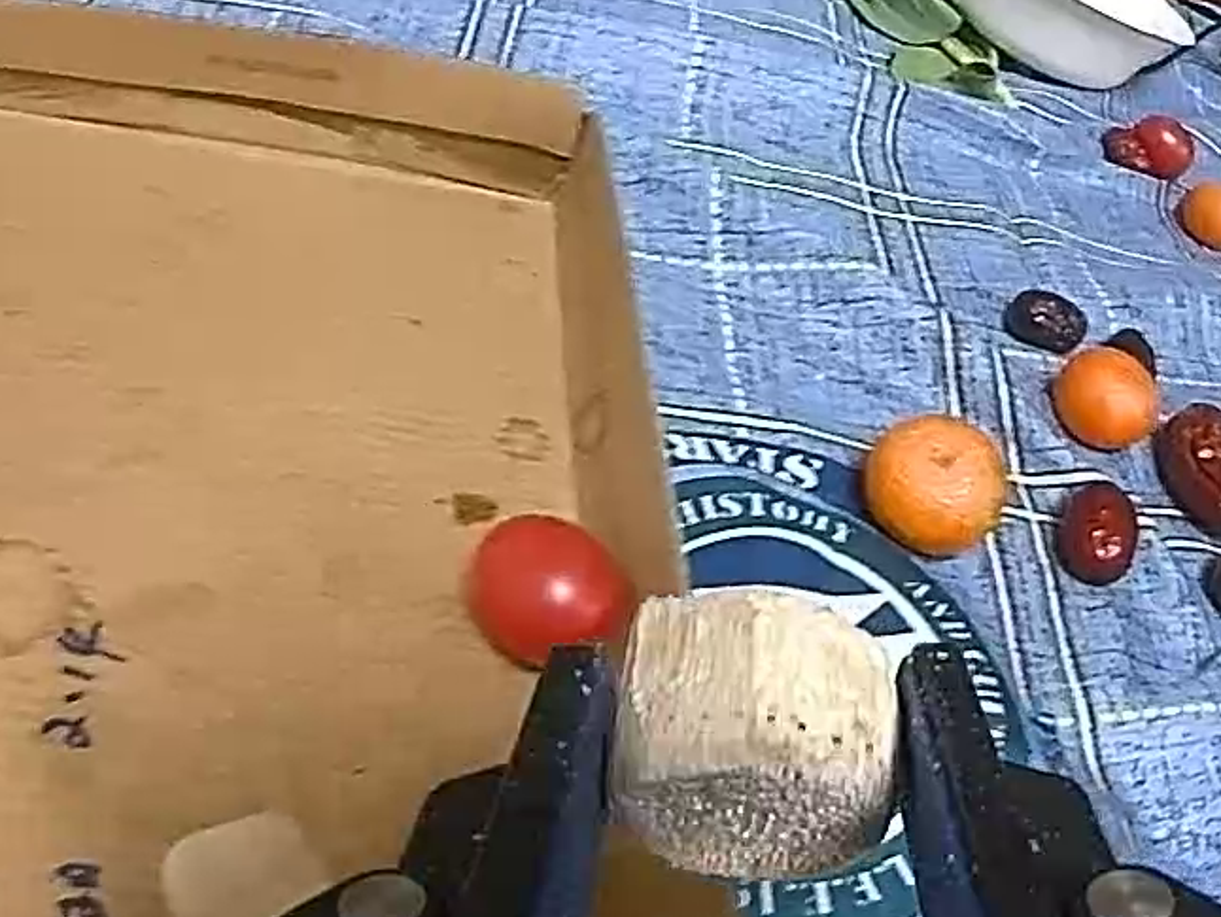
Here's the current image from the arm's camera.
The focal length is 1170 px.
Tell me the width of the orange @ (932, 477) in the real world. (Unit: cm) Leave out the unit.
3.6
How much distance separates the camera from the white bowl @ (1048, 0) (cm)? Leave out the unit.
53.9
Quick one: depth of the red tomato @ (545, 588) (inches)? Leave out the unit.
8.7
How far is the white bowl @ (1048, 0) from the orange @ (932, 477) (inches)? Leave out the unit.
13.6
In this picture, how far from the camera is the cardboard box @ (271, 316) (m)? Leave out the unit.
0.279
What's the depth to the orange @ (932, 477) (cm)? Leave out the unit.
28.3
